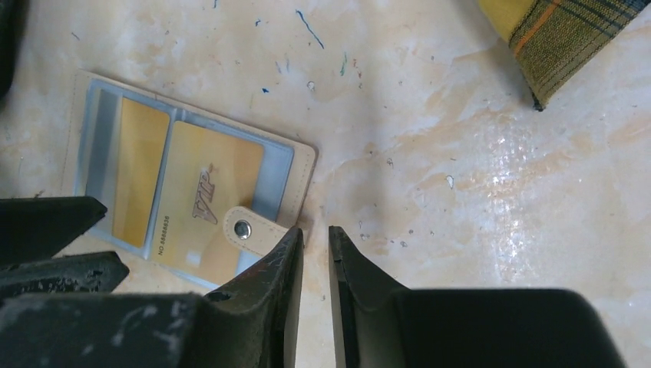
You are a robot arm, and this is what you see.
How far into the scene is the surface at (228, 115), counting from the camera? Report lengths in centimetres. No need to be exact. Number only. 19
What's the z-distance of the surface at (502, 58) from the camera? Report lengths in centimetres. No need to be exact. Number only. 15
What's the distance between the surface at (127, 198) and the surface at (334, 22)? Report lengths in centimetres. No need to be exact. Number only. 16
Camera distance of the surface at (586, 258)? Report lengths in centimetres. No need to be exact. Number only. 15
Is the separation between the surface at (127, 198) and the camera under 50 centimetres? Yep
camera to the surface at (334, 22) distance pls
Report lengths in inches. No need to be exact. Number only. 6
